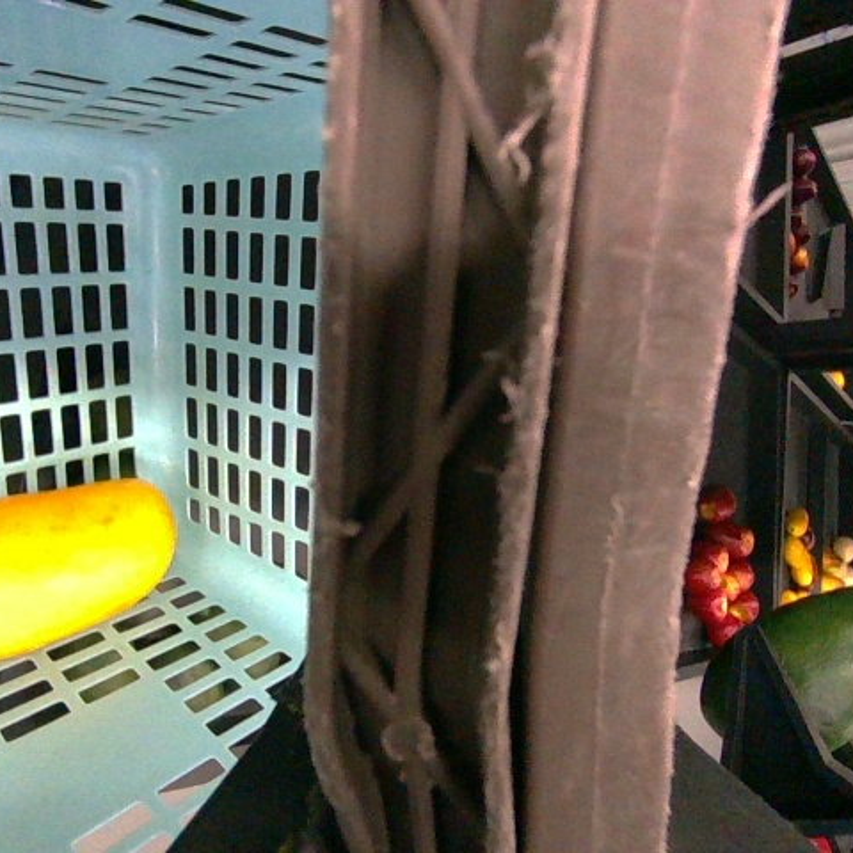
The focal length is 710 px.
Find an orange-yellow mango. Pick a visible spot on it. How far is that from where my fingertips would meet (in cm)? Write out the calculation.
Where the fingertips would meet: at (449, 564), depth ≈ 10.2 cm
Orange-yellow mango: at (43, 564), depth ≈ 27.7 cm
Forward = object depth - fingertip depth = 27.7 - 10.2 = 17.5 cm
Right of the fingertips ≈ -14.1 cm
Down from the fingertips ≈ 3.2 cm
Total distance = √(forward² + right² + down²) = √(17.5² + (-14.1)² + 3.2²) = 22.7 cm
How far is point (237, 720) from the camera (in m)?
0.271
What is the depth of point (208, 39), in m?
0.185
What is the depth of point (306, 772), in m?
0.062
